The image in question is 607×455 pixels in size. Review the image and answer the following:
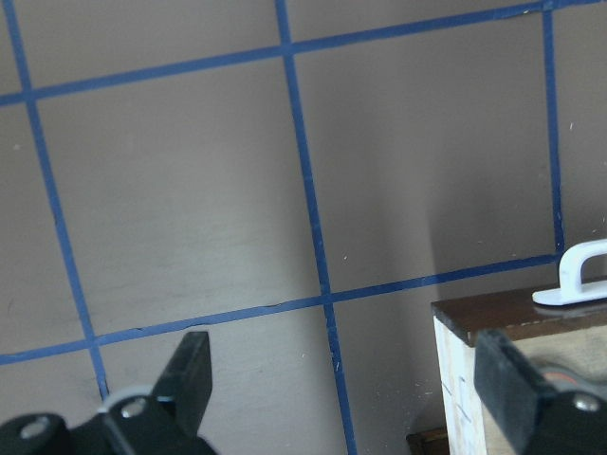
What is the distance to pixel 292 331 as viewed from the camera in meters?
0.445

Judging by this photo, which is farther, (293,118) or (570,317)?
(293,118)

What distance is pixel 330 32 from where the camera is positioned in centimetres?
40.0

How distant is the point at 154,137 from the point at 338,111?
0.172 m

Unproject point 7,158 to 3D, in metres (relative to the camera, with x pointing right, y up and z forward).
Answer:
(-0.280, 0.062, 0.407)

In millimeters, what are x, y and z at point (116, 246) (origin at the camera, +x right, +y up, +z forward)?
(-187, -20, 424)

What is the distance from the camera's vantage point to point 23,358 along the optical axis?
0.438 meters

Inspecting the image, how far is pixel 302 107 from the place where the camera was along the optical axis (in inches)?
16.14

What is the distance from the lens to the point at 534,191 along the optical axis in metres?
0.432

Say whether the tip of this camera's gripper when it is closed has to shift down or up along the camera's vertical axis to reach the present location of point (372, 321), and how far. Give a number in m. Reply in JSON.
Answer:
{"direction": "down", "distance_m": 0.058}

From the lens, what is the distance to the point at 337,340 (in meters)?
0.448

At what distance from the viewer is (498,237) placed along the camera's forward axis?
438 millimetres

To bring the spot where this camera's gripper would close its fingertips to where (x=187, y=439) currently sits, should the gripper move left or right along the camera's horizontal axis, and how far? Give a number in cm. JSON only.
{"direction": "left", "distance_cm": 3.4}

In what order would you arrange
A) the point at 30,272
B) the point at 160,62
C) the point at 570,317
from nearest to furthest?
1. the point at 570,317
2. the point at 160,62
3. the point at 30,272

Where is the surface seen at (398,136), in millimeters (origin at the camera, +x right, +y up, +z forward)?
(82, 84, 418)

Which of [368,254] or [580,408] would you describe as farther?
[368,254]

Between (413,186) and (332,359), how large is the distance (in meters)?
0.192

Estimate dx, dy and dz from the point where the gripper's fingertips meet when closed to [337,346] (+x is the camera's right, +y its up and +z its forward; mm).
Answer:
(15, -83, 290)

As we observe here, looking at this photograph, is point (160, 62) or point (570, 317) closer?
point (570, 317)

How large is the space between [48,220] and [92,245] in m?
0.046

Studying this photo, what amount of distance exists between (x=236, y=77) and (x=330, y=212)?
0.152 metres

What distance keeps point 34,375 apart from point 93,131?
25.2 centimetres

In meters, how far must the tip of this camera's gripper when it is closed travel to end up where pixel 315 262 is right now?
0.275

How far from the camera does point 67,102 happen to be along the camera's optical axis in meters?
0.401

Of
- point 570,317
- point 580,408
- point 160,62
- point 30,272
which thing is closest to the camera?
point 580,408

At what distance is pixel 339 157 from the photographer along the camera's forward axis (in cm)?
41.9
